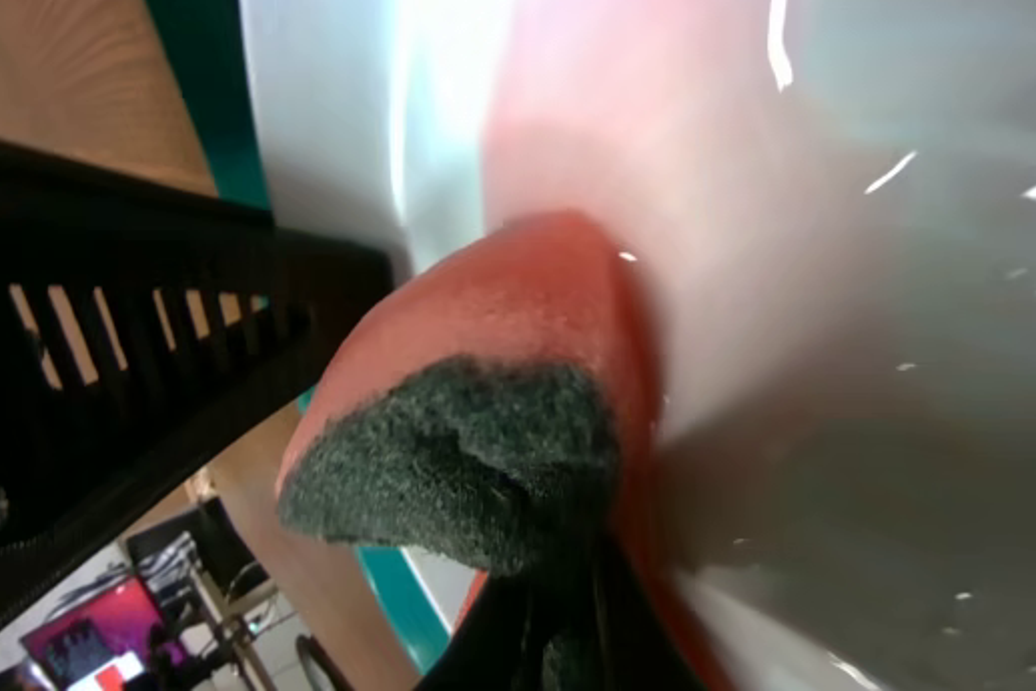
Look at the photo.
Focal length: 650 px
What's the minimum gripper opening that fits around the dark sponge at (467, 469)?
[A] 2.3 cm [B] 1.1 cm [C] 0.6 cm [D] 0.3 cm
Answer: [A]
